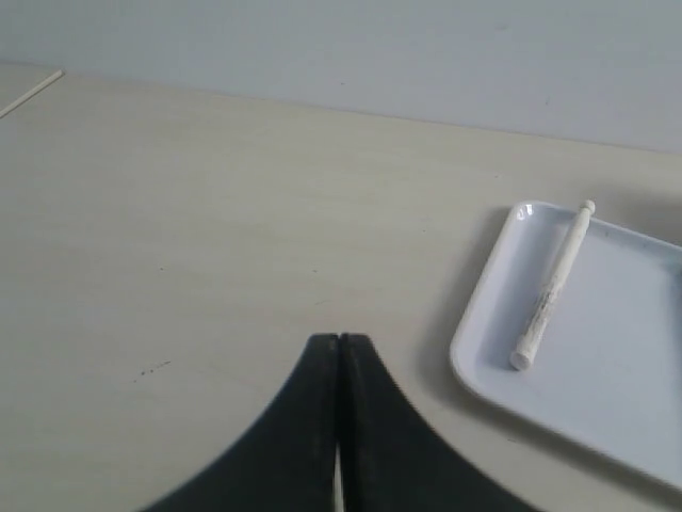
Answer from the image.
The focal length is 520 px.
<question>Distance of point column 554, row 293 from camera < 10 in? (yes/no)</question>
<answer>no</answer>
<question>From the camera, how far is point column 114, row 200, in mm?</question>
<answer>462 mm</answer>
